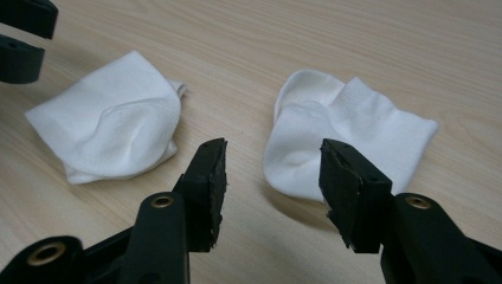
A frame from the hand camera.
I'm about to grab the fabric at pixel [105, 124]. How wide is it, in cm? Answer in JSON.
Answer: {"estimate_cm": 9}
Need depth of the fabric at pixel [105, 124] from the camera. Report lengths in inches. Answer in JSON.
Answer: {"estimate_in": 6}
